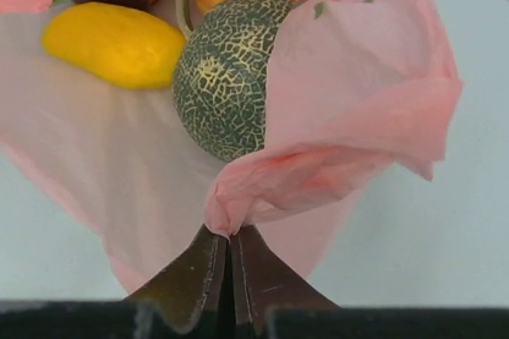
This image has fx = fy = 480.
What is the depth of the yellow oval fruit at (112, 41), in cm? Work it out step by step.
Actual size ≈ 5.8 cm
Edge pixels: (99, 77), (126, 7)
Size in the image = √((126 − 99)² + (77 − 7)²) = 75 px
Depth = focal length × actual size / size in the image = 480 × 5.8 / 75 = 37.1 cm
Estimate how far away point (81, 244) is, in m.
0.361
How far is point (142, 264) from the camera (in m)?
0.346
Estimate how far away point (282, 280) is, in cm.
9.1
